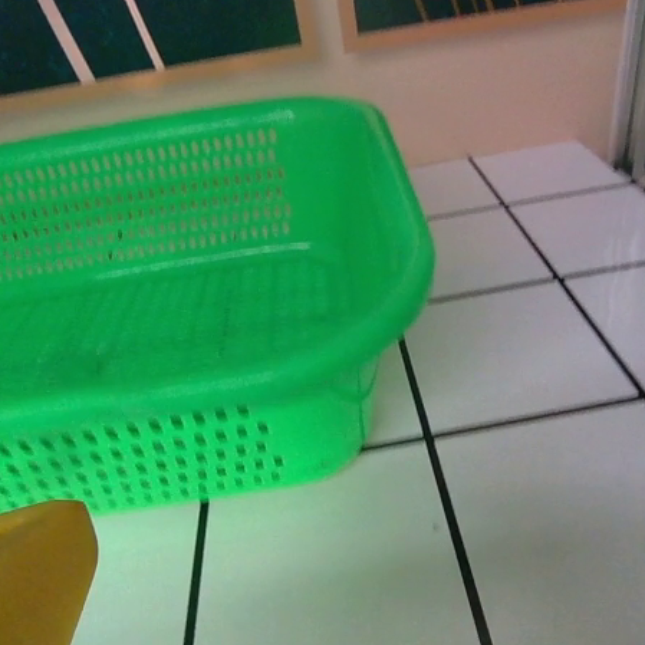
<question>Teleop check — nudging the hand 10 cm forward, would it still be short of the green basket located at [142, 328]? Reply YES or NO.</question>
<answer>YES</answer>
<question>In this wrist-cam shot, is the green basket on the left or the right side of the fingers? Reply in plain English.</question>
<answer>Left.</answer>
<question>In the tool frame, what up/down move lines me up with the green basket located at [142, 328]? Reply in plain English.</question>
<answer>It's 8.5 cm down.</answer>
